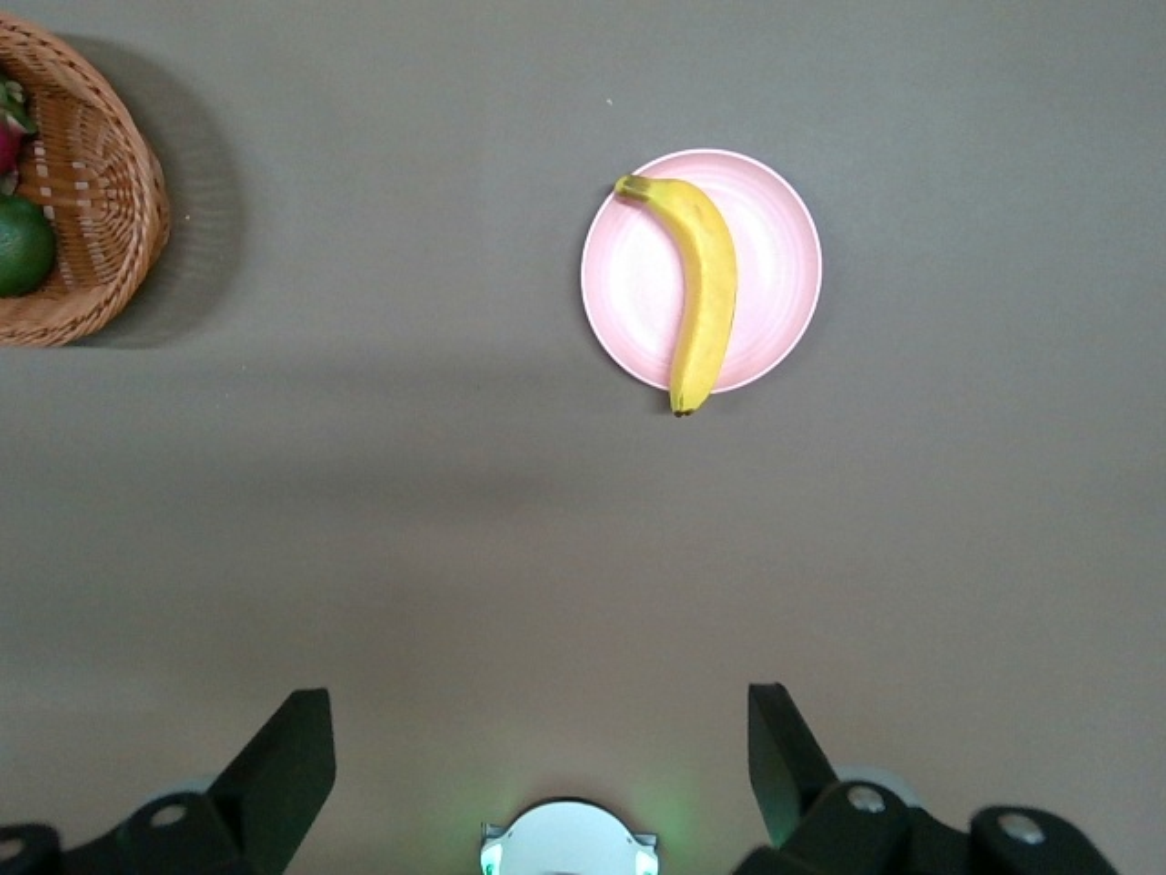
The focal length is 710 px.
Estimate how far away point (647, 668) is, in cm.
68.6
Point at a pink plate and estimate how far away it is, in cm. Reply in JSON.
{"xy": [633, 281], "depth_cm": 59.9}
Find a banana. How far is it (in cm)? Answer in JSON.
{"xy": [689, 217], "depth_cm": 55.6}
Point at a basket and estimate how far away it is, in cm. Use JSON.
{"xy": [92, 168], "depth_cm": 58.3}
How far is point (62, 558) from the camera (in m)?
0.688
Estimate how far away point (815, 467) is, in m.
0.636
